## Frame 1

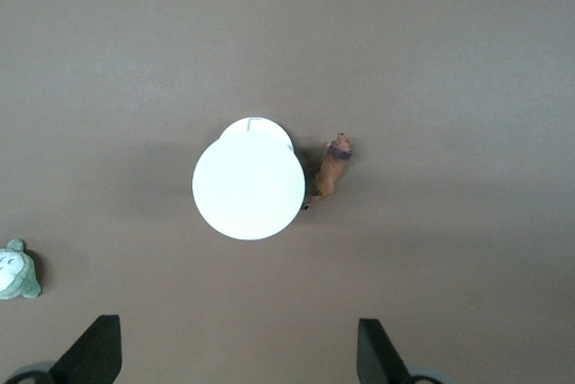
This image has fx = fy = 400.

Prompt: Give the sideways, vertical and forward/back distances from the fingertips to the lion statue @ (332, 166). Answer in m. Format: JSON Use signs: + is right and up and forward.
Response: {"right_m": 0.105, "up_m": 0.060, "forward_m": 0.416}

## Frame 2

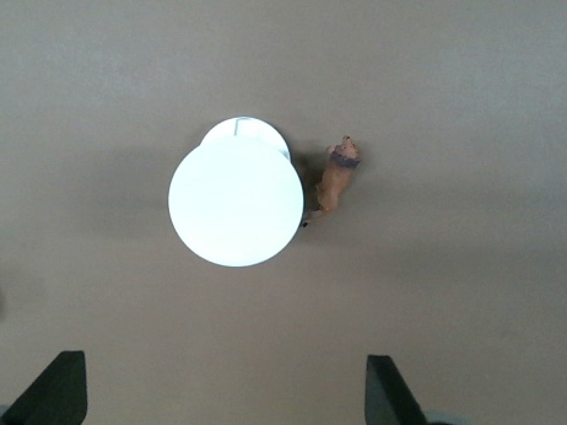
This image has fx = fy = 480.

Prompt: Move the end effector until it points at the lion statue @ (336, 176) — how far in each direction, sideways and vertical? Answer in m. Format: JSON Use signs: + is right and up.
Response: {"right_m": 0.105, "up_m": 0.058}

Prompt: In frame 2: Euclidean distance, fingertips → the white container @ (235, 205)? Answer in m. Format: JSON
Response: {"estimate_m": 0.253}

